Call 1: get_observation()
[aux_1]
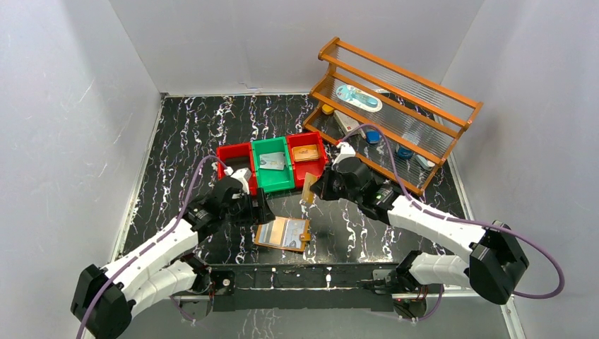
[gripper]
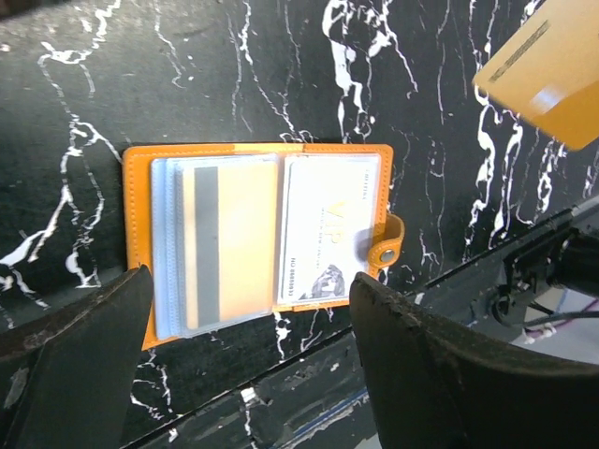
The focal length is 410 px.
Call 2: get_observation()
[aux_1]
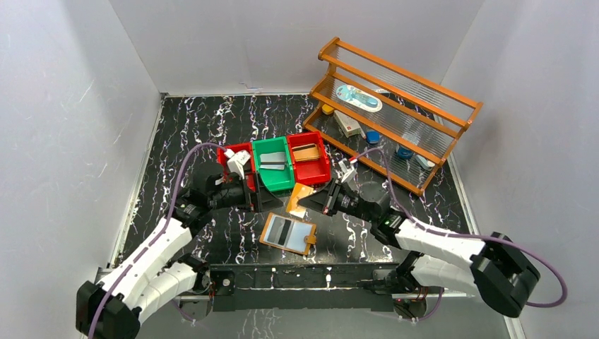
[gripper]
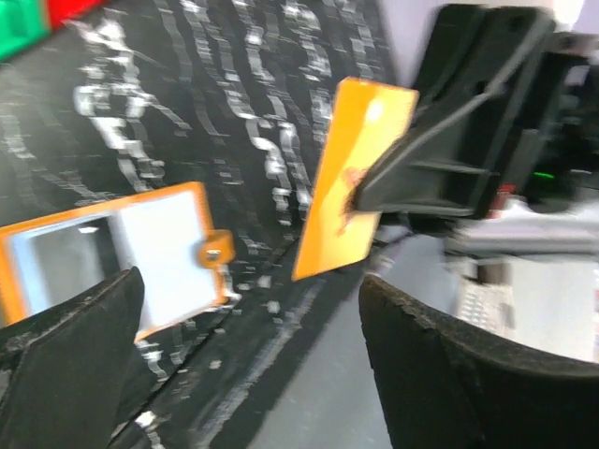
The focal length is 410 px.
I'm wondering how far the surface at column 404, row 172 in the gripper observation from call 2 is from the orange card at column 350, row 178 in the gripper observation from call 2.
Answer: 29 millimeters.
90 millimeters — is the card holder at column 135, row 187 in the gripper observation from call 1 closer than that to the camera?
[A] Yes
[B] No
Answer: [B] No
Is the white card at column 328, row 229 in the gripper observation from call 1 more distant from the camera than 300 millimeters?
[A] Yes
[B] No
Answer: [B] No
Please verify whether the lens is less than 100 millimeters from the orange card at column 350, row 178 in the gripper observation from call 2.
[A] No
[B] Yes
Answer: [A] No
